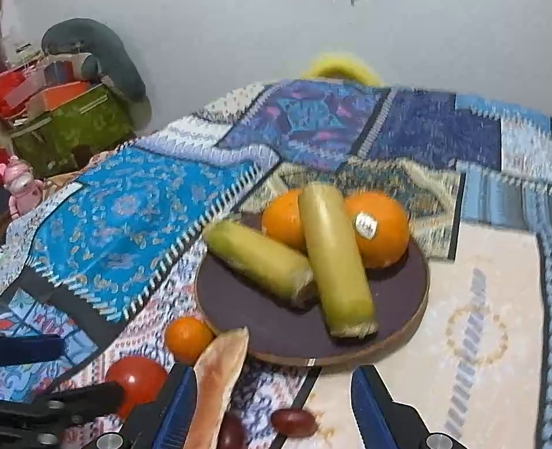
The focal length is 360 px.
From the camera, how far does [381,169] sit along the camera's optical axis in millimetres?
456

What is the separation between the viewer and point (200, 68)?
1430 millimetres

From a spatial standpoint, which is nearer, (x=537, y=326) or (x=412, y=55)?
(x=537, y=326)

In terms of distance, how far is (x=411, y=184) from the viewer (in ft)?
1.368

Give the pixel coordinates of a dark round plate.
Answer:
(404, 291)

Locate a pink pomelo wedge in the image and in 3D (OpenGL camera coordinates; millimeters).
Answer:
[212,401], at (-37, -102, -188)

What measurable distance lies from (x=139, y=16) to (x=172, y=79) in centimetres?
35.2

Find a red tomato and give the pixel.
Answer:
(137, 376)

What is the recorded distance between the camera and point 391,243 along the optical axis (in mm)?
269

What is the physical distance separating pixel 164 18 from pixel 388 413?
1638 mm

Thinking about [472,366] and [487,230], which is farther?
[487,230]

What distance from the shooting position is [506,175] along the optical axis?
0.419 meters

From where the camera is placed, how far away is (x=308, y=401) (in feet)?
0.683

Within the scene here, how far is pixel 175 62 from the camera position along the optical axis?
4.724 ft

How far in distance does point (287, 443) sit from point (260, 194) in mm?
294

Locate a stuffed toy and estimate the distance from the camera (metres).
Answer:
[21, 186], 0.809 metres

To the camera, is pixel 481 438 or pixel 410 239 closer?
pixel 481 438

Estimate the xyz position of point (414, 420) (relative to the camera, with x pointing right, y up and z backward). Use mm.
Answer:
(37, -50, -78)

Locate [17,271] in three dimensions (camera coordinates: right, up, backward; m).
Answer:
(-0.328, -0.044, -0.366)

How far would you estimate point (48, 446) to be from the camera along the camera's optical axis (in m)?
0.098

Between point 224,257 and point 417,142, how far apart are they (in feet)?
1.109
